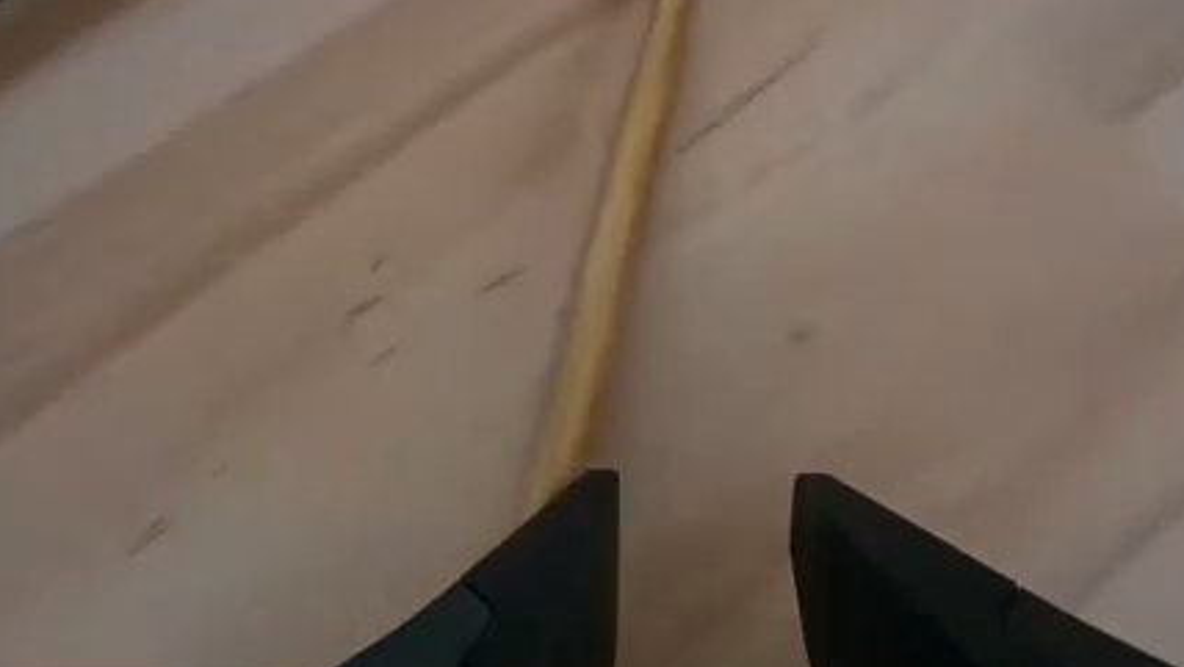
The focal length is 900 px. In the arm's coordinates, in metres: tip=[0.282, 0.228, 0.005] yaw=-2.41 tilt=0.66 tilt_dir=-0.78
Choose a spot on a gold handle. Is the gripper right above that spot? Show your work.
Gold handle: pixel (621, 211)
Going straight down, the gripper lands at: (718, 535)
Gap right in the image ≈ -0.013 m
Gap up in the image ≈ 0.045 m
Image right, in the arm's axes = (cos(yaw), sin(yaw)) = (cos(-2.41), sin(-2.41)) = (-0.744, -0.668)
Image up, in the arm's axes = (-sin(yaw), cos(yaw)) = (0.668, -0.744)
Move = gap right × image right + gap up × image up = -0.013 × (-0.744, -0.668) + 0.045 × (0.668, -0.744) = (0.040, -0.025) m
Goal = tip + move = (0.282, 0.228) + (0.040, -0.025) = (0.322, 0.203) m
Length of the move = √(0.040² + (-0.025)²) = 0.047 m
Lined up (within 0.02 m)? 0.047 ≥ 0.02, so no
